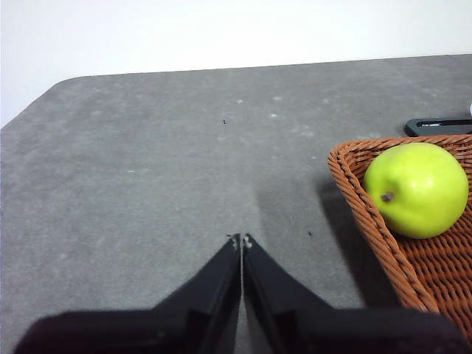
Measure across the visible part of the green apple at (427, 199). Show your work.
Real span ≈ 7.1 cm
Edge pixels: (390, 147), (449, 229)
Span in the image = √((449 - 390)² + (229 - 147)²) = 101 px
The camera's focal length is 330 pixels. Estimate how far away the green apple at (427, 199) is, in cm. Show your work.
Distance = focal length · real span / span in the image = 330 · 7.1 / 101 = 23.2 cm
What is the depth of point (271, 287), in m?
0.088
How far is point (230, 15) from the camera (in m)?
0.654
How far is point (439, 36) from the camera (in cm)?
71.2
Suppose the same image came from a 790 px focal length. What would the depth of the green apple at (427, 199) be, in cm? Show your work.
Distance = focal length · real span / span in the image = 790 · 7.1 / 101 = 55.5 cm
